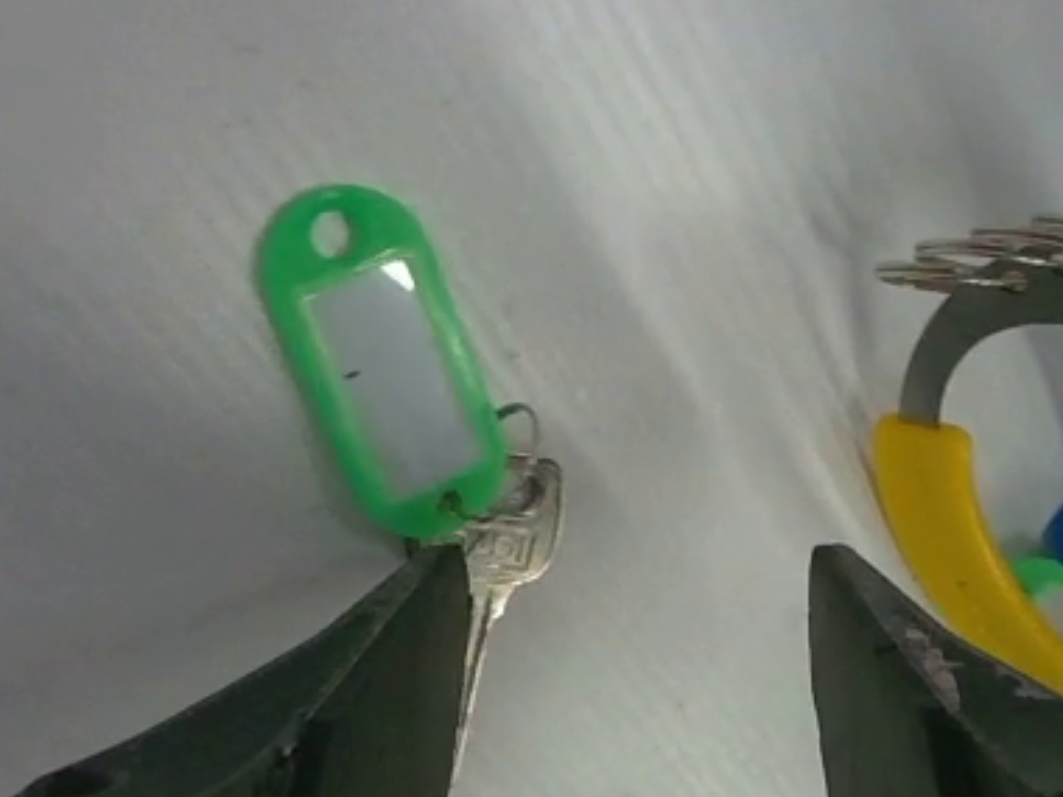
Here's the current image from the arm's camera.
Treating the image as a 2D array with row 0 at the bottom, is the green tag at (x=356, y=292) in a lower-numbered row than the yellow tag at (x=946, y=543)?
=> no
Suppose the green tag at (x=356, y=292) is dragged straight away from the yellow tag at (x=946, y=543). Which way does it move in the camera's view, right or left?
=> left
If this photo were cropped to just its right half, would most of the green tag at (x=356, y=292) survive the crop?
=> no
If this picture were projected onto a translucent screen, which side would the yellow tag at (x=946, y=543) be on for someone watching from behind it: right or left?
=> left
